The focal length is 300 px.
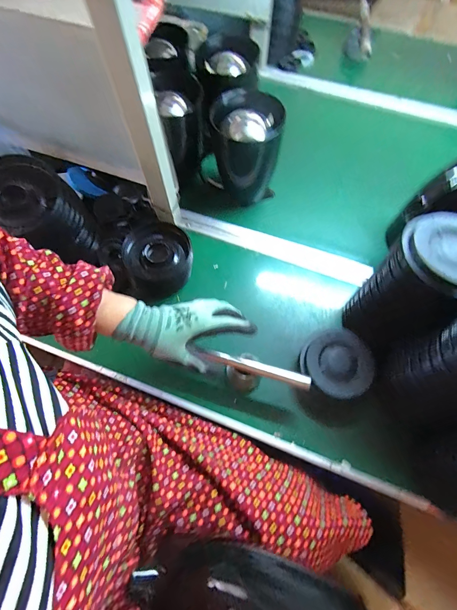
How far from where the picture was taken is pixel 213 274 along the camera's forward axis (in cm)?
60.4

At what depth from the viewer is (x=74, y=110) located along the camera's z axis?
56.4 cm

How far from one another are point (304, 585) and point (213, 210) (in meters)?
0.66

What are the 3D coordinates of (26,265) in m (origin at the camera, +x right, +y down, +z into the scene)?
(-0.226, -0.044, 0.332)

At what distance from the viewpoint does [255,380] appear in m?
0.51

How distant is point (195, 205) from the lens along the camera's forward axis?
2.352ft

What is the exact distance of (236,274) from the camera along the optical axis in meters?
0.60

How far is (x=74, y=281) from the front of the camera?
1.132 feet

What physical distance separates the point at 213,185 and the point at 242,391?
0.46 m

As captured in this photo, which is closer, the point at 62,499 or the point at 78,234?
the point at 62,499

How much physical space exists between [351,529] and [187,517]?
9.02 inches

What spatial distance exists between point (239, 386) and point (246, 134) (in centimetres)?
45.9

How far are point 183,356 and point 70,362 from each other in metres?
0.26

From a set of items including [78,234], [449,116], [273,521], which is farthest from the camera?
[449,116]

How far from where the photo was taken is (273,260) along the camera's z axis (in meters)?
0.61

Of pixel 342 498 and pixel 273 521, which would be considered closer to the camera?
pixel 273 521

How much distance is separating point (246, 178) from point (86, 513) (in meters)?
0.60

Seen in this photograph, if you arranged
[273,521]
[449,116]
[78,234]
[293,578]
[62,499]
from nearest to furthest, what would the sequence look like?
[62,499], [293,578], [273,521], [78,234], [449,116]

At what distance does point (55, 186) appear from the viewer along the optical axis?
47.7 centimetres

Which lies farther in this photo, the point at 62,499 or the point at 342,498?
the point at 342,498

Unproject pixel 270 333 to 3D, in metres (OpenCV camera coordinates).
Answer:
(0.079, 0.053, 0.556)

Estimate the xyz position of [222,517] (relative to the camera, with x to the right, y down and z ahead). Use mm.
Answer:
(-7, 257, 359)

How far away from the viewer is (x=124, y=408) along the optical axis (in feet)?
1.33
